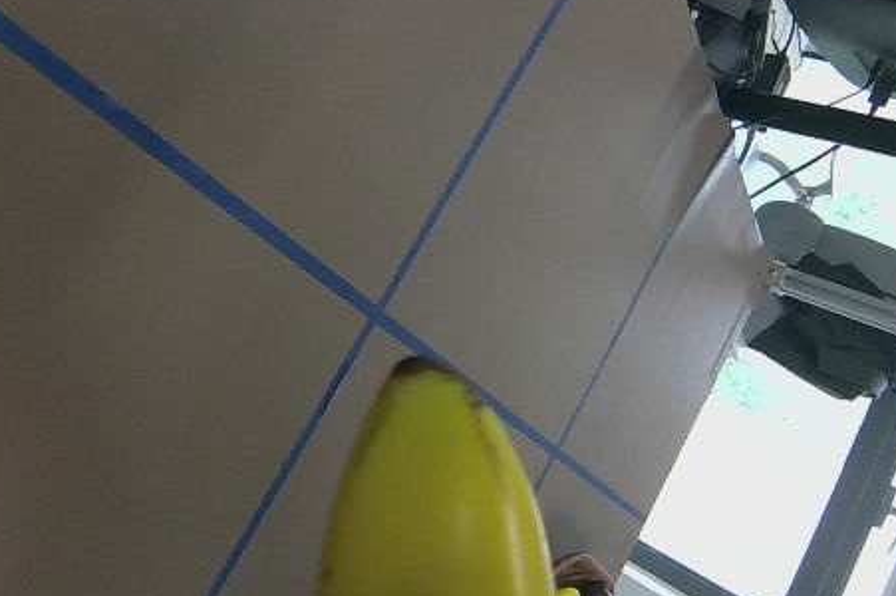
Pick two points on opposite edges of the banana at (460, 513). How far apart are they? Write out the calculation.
True size ≈ 3.1 cm
Endpoints: (332, 513), (537, 513)
Size in pixels = 537 − 332 = 205 px
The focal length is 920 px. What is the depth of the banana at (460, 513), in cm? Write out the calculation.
Distance = focal length × true size / size in pixels = 920 × 3.1 / 205 = 13.9 cm
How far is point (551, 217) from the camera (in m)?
0.769
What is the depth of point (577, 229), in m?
0.813
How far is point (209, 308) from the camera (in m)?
0.505
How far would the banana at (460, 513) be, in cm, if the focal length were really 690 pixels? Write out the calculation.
Distance = focal length × true size / size in pixels = 690 × 3.1 / 205 = 10.4 cm
